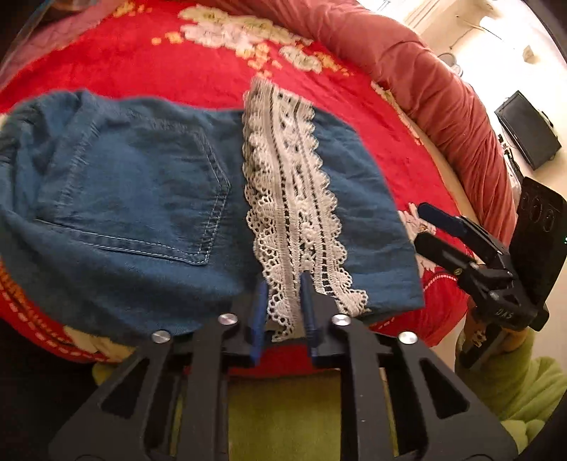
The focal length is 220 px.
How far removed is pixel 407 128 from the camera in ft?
1.514

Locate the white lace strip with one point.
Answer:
(290, 198)

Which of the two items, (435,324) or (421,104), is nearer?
(435,324)

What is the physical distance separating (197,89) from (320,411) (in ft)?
1.050

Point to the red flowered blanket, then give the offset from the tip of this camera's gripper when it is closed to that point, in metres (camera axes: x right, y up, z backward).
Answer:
(170,71), offset (-0.130, 0.216, -0.049)

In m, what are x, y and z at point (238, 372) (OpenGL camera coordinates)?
(-0.029, -0.096, -0.119)

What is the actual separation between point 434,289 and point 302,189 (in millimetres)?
230

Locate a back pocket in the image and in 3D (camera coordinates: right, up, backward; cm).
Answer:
[141, 191], at (-7.8, 2.0, -10.2)

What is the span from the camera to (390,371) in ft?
0.199

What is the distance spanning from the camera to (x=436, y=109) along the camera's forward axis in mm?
551

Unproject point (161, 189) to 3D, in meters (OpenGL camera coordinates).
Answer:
(-0.071, 0.022, -0.113)

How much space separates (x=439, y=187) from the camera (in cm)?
38.0

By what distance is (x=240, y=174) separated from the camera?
144 mm

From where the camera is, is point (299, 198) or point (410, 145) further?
point (410, 145)

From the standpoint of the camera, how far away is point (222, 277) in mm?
113

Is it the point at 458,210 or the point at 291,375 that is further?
the point at 458,210

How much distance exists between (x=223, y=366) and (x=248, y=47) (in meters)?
0.426

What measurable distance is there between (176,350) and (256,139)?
0.456 ft

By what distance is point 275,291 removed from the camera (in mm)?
114

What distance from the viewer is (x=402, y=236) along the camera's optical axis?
0.194 metres
